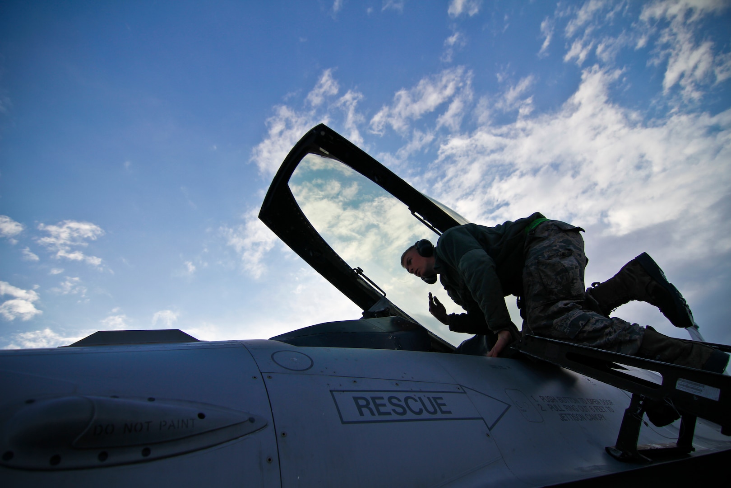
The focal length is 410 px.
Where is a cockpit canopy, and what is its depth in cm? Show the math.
Pixel: (357, 227)
Opposite edges: (294, 146), (451, 348)
Size in the image = √((451 − 294)² + (348 − 146)²) = 256 px
Real size ≈ 126.0 cm
Depth = focal length × real size / size in the image = 410 × 126.0 / 256 = 201.8 cm
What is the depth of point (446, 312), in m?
1.89
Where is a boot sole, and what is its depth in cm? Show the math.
Pixel: (675, 295)
Opposite edges: (642, 252), (688, 326)
Size in the image = √((688 − 642)² + (326 − 252)²) = 87 px
Real size ≈ 31.7 cm
Depth = focal length × real size / size in the image = 410 × 31.7 / 87 = 149.4 cm
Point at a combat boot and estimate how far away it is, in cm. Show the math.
Pixel: (641, 290)
Opposite edges: (592, 283), (687, 303)
Size in the image = √((687 − 592)² + (303 − 283)²) = 97 px
Real size ≈ 36.4 cm
Depth = focal length × real size / size in the image = 410 × 36.4 / 97 = 153.9 cm
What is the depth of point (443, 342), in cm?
173.9
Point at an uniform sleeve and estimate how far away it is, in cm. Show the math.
Pixel: (477, 276)
Opposite edges: (450, 229), (511, 333)
Size in the image = √((511 − 450)² + (333 − 229)²) = 121 px
Real size ≈ 42.0 cm
Depth = focal length × real size / size in the image = 410 × 42.0 / 121 = 142.3 cm
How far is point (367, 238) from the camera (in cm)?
206.3
